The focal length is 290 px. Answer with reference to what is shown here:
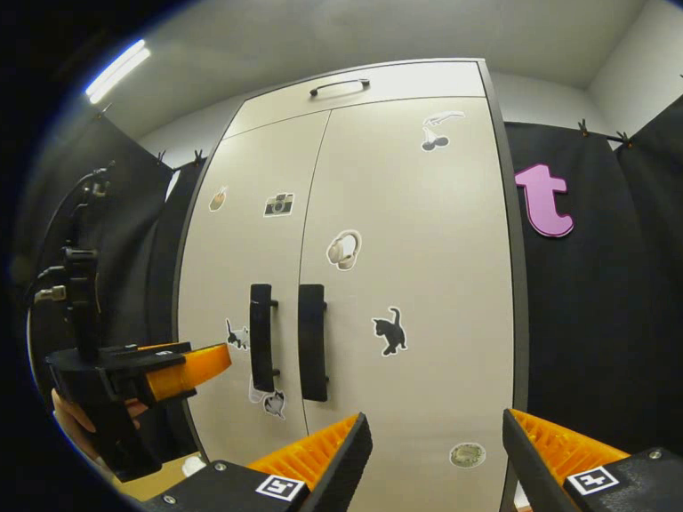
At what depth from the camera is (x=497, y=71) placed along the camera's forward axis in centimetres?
125.5

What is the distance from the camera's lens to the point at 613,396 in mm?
398

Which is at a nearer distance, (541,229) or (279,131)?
(279,131)

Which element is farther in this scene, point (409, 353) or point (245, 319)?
point (245, 319)

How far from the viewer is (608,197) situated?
21.53 inches

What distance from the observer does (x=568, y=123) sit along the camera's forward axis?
1020 mm

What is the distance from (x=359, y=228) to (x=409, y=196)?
0.235ft

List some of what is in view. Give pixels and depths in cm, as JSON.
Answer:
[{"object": "shoe cabinet", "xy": [357, 309], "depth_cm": 30.2}]

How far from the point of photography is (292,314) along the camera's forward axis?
328mm

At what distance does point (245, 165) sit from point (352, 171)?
0.645ft

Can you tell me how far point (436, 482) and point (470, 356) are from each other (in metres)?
0.192

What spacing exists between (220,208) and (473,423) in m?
0.472

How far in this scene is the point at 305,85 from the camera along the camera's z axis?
0.467m

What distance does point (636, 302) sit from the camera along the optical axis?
0.443 metres

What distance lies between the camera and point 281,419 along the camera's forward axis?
304 mm

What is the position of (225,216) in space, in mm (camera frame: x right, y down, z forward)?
(-182, -69, 409)

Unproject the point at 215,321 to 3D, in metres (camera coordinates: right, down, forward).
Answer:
(-0.185, 0.096, 0.368)

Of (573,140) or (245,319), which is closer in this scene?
(245,319)
